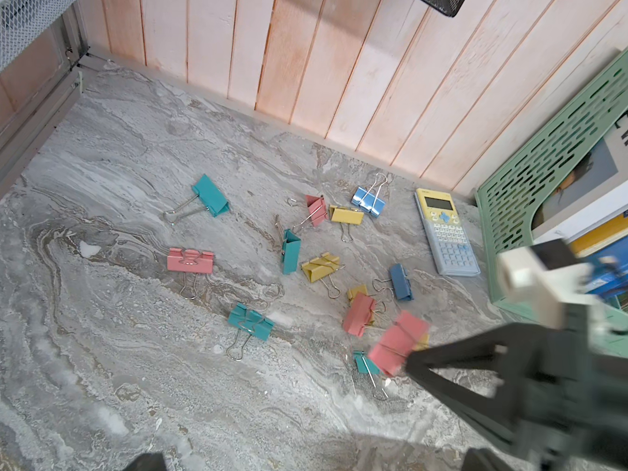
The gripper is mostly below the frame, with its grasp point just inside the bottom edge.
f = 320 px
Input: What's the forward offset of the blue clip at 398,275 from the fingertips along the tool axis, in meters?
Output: 0.359 meters
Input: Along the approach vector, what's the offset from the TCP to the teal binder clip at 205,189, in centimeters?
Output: 37.0 centimeters
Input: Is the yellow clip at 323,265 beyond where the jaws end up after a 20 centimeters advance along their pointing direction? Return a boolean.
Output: true
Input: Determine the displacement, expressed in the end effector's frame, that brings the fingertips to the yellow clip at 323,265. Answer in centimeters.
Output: right 1.3 centimeters / down 8.6 centimeters / forward 33.0 centimeters
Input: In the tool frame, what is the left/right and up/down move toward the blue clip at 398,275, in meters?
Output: right 0.125 meters / down 0.113 meters
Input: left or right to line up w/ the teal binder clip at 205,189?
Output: left
